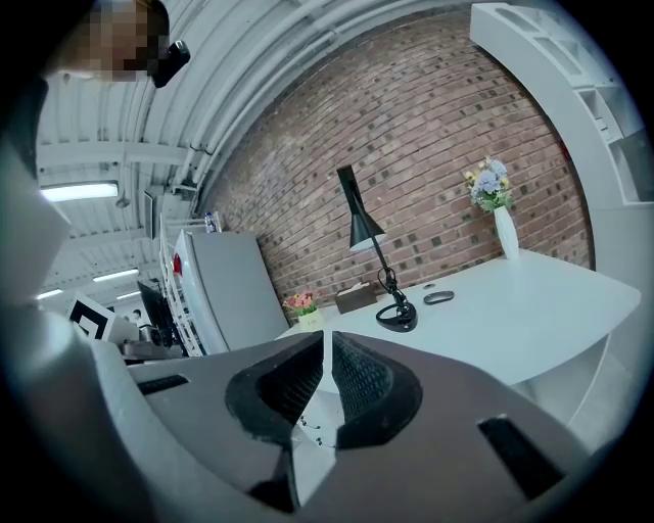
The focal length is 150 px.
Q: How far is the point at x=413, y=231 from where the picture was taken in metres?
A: Around 0.679 meters
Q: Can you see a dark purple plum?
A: No
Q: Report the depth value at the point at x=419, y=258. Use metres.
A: Around 0.685 meters
